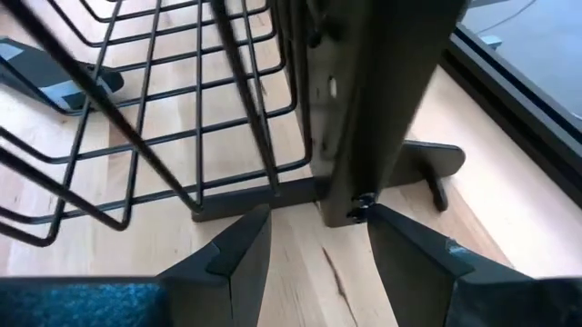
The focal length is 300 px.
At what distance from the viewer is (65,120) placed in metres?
0.190

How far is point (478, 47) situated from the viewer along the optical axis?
192 millimetres

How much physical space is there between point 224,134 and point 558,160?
183mm

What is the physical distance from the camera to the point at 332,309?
0.408 ft

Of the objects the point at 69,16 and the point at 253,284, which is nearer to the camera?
the point at 253,284

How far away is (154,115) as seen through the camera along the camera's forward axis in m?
0.191

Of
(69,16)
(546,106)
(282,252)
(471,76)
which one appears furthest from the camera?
(69,16)

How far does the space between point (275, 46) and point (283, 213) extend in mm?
140

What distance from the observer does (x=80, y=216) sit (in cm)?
15.1

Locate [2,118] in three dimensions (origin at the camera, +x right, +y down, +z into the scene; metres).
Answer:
(-0.191, -0.030, 0.192)

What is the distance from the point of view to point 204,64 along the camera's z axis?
0.218 metres

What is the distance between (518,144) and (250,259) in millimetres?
175

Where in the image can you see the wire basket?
(164, 118)

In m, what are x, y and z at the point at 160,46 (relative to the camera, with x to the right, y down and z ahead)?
(-0.106, -0.095, 0.235)

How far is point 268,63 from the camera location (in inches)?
8.53

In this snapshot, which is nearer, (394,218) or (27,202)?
(394,218)

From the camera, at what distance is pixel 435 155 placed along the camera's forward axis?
14.1cm

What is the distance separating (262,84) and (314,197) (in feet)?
0.316
